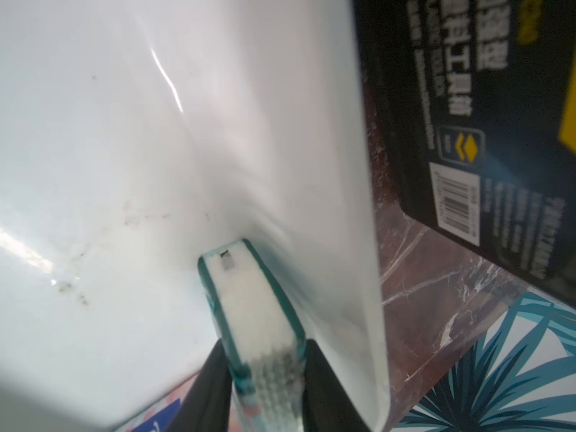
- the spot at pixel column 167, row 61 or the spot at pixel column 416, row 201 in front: The spot at pixel column 167, row 61
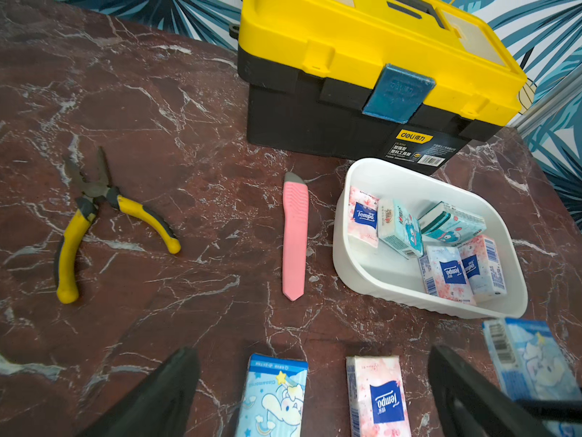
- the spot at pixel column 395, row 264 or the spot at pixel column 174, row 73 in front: The spot at pixel column 395, row 264
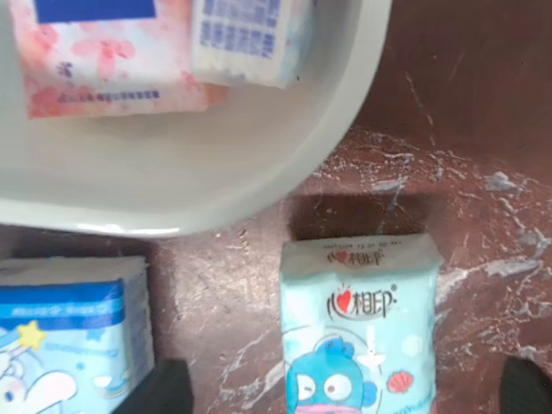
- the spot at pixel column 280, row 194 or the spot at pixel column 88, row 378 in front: The spot at pixel column 280, row 194
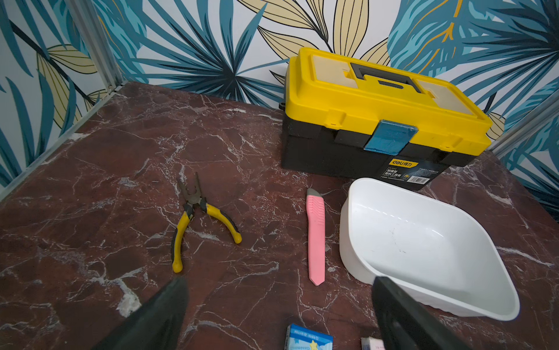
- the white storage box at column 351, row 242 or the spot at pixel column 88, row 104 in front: The white storage box at column 351, row 242
